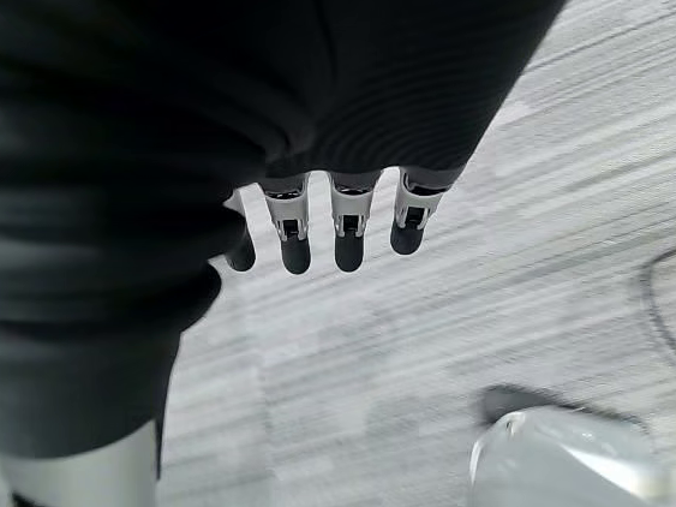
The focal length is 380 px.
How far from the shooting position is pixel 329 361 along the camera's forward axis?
0.62 metres

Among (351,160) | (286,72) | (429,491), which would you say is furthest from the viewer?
(429,491)

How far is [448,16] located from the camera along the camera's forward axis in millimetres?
60

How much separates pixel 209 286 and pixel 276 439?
0.64 meters

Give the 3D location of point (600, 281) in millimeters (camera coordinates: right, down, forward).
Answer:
(375, 41, 557)

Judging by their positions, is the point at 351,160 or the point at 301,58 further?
the point at 351,160

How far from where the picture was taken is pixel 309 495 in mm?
599

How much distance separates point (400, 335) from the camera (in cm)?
60.0

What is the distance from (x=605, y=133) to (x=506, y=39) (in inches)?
25.74

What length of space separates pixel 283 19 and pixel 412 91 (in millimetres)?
30

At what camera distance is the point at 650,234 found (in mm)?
557

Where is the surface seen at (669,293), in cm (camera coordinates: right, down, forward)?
(45.4, 5.6, 53.5)

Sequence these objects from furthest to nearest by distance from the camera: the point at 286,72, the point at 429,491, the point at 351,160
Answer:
the point at 429,491, the point at 351,160, the point at 286,72

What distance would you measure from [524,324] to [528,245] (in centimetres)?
11.9

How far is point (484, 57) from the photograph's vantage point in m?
0.07

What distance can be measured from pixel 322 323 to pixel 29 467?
1.905ft

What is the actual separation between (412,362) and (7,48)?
599 millimetres

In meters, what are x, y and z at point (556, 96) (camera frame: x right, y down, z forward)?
(0.333, -0.238, 0.612)

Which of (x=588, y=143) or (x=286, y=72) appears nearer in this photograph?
(x=286, y=72)

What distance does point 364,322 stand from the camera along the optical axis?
61.7 cm

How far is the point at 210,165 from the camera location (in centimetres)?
5.8

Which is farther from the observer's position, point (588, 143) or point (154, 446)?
point (588, 143)

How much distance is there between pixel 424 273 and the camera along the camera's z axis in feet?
1.99
